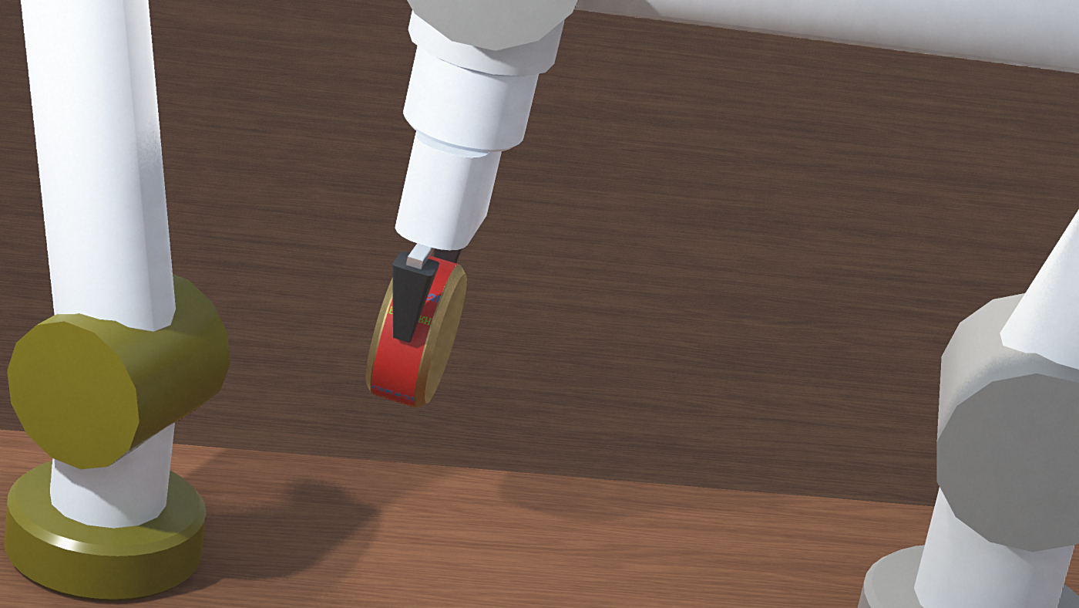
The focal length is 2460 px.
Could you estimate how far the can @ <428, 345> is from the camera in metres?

around 1.36 m

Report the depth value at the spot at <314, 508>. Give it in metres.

around 1.46 m

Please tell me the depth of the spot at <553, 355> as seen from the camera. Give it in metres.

around 3.75 m

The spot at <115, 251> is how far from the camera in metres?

around 1.28 m

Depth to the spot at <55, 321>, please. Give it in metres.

around 1.28 m

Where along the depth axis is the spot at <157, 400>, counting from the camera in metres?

around 1.29 m

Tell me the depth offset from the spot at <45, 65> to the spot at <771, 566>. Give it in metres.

around 0.23 m

